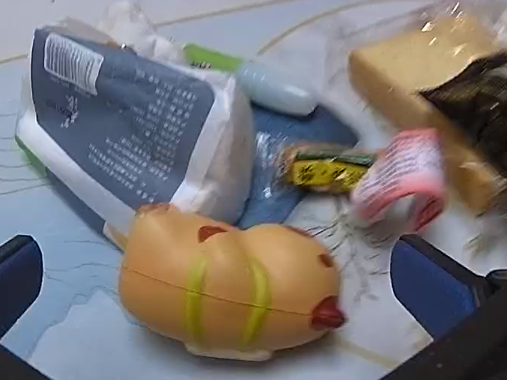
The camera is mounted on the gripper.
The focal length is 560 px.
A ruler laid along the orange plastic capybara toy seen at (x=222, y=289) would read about 2.9 in.
